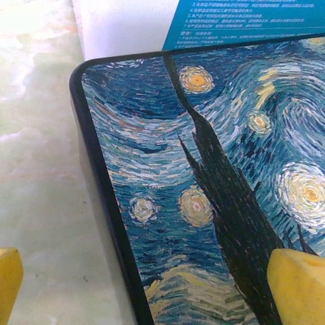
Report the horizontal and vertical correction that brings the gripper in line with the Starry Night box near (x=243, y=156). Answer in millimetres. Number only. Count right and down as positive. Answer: [+43, -17]
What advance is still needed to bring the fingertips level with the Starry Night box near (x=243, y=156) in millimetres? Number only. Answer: 37
